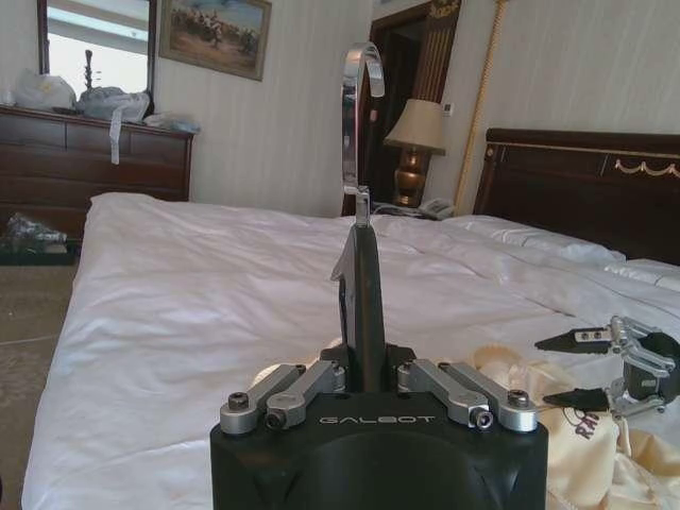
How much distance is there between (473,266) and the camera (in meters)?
1.335

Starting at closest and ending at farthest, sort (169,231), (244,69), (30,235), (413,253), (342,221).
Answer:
(169,231) < (413,253) < (342,221) < (30,235) < (244,69)

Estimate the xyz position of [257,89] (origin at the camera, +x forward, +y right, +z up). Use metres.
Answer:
(3.569, -0.723, 1.467)

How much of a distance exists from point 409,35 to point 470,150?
5.415 feet

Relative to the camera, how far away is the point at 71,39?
9.310 ft

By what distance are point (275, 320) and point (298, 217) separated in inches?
45.53

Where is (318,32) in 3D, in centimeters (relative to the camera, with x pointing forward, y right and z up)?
(366.0, -21.1, 201.4)

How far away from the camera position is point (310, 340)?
2.274 feet

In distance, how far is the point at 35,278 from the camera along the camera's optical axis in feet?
7.517

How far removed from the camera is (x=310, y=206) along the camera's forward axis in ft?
13.525

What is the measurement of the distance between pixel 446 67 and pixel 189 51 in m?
1.964

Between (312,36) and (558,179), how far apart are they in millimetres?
2538

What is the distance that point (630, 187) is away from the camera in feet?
6.210

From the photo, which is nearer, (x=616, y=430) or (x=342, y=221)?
(x=616, y=430)

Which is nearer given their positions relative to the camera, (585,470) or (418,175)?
(585,470)

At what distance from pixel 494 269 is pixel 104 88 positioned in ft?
9.371

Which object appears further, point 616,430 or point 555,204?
point 555,204

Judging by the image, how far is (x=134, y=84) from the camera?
309.4 centimetres

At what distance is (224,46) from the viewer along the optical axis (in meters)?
3.330

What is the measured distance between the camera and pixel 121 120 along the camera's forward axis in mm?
2767

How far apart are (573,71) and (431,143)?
0.889m

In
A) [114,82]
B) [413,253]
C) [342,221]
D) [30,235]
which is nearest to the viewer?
[413,253]

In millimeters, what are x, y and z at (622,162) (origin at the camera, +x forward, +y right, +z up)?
(1923, 1298, 459)
